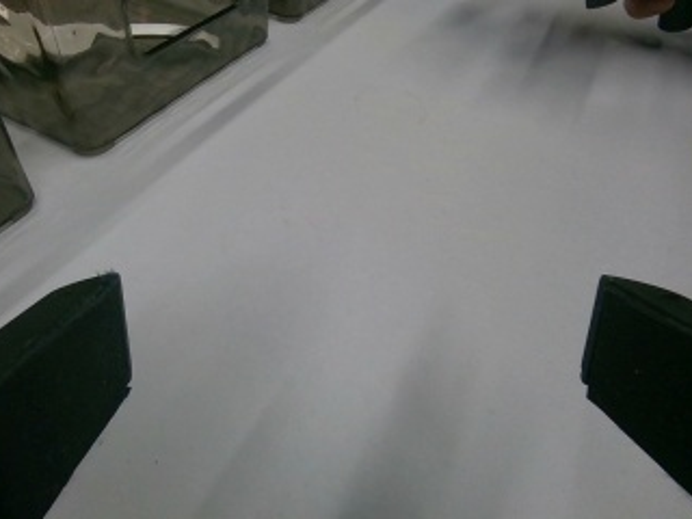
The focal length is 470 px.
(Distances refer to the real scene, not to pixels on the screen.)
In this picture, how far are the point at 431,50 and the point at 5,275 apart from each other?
274mm

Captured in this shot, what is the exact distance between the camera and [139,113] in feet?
0.70

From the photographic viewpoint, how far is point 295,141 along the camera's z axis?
0.753ft

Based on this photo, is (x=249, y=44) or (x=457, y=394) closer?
(x=457, y=394)

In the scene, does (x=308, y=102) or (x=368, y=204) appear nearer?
(x=368, y=204)

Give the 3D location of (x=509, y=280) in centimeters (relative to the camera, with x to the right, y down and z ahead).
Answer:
(6.5, 0.8, 19.1)

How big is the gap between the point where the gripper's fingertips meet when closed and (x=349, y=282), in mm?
65

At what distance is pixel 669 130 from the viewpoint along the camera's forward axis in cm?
28.5

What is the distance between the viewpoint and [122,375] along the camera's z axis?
80mm

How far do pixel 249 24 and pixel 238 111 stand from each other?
0.06 meters

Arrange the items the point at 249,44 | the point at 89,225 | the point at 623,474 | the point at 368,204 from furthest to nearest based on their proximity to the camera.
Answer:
the point at 249,44, the point at 368,204, the point at 89,225, the point at 623,474

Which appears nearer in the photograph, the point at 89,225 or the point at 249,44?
the point at 89,225

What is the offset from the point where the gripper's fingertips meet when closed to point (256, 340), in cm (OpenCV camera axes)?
(-3.2, 2.0, 4.3)

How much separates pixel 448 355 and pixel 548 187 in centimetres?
11.6

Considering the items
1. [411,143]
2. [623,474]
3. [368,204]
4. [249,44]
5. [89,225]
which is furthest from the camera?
[249,44]

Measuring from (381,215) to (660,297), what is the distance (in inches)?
5.31

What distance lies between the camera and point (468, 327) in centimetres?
17.3

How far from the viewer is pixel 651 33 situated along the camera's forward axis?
0.38 meters

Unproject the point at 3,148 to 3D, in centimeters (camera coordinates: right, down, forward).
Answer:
(-12.0, -3.9, 15.6)

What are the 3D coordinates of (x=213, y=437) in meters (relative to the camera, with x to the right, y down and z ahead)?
(-0.039, 0.052, 0.134)

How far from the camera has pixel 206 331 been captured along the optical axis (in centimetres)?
15.6

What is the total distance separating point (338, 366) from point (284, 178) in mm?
95

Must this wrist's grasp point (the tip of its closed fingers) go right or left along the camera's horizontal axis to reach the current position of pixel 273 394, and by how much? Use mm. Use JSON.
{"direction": "left", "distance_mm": 24}

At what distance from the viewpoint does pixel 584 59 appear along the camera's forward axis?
1.091 feet

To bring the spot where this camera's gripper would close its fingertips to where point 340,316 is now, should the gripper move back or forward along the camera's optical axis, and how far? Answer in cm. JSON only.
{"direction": "forward", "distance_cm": 5.4}

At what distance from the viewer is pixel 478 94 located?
0.28 metres

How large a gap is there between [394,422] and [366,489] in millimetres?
22
